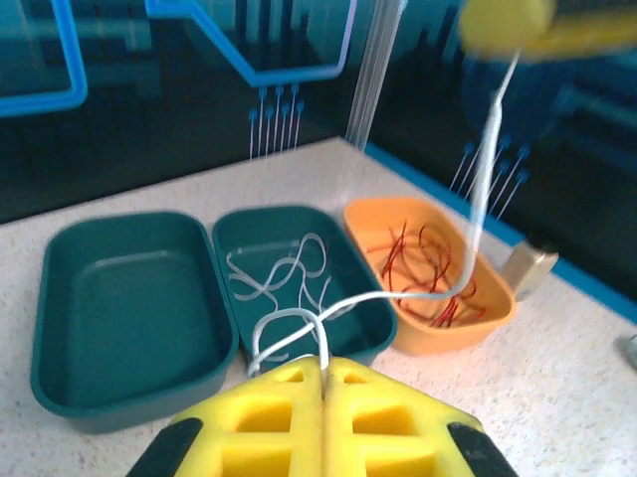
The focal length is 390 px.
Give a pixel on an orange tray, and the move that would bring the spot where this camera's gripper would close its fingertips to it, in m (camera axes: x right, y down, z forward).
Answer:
(448, 333), offset (0.135, 0.066, 0.311)

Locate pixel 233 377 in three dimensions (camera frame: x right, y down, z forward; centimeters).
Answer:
(-8.7, 14.2, 39.4)

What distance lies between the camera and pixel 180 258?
50.0 cm

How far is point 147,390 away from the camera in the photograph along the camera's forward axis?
0.367 m

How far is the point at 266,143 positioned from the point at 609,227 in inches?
23.47

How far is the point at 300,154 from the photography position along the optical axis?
0.785 m

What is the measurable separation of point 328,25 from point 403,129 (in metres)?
0.257

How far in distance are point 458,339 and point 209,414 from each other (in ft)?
1.342

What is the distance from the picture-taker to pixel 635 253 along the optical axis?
584 millimetres

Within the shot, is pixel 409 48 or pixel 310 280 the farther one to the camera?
pixel 409 48

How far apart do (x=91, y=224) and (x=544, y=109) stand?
2.198ft

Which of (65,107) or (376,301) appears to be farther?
(65,107)

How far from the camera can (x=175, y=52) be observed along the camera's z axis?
0.537m

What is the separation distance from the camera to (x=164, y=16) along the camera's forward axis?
0.502 metres

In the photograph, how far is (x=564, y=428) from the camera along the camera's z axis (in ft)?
1.346

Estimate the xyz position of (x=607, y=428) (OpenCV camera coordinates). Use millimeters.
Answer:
(316, 209, 420)

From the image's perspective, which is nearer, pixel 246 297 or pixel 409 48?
pixel 246 297

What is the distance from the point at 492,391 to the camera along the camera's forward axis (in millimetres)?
432

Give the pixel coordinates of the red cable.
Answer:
(428, 268)
